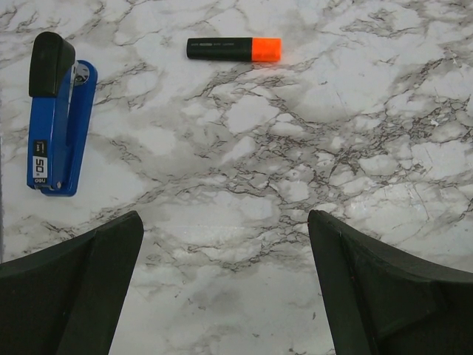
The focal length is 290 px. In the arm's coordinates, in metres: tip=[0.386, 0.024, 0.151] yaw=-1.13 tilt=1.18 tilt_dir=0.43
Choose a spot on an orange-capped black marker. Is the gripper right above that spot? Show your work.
Orange-capped black marker: pixel (239, 48)
Going straight down, the gripper lands at: (230, 243)
Error right in the image ≈ 0.010 m
Error up in the image ≈ 0.206 m
Image right, in the arm's axes = (cos(yaw), sin(yaw)) = (cos(-1.13), sin(-1.13)) = (0.427, -0.904)
Image up, in the arm's axes = (-sin(yaw), cos(yaw)) = (0.904, 0.427)
Move = error right × image right + error up × image up = 0.010 × (0.427, -0.904) + 0.206 × (0.904, 0.427) = (0.190, 0.079) m
New position = tip + move = (0.386, 0.024) + (0.190, 0.079) = (0.576, 0.103) m
Length of the move = √(0.190² + 0.079²) = 0.206 m
Lined up (within 0.02 m)? 0.206 ≥ 0.02, so no
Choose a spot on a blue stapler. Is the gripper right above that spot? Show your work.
Blue stapler: pixel (63, 83)
Going straight down, the gripper lands at: (230, 243)
Error right in the image ≈ -0.156 m
Error up in the image ≈ 0.143 m
Image right, in the arm's axes = (cos(yaw), sin(yaw)) = (cos(-1.13), sin(-1.13)) = (0.427, -0.904)
Image up, in the arm's axes = (-sin(yaw), cos(yaw)) = (0.904, 0.427)
Move = error right × image right + error up × image up = -0.156 × (0.427, -0.904) + 0.143 × (0.904, 0.427) = (0.063, 0.202) m
New position = tip + move = (0.386, 0.024) + (0.063, 0.202) = (0.449, 0.226) m
Length of the move = √(0.063² + 0.202²) = 0.212 m
Lined up (within 0.02 m)? 0.212 ≥ 0.02, so no
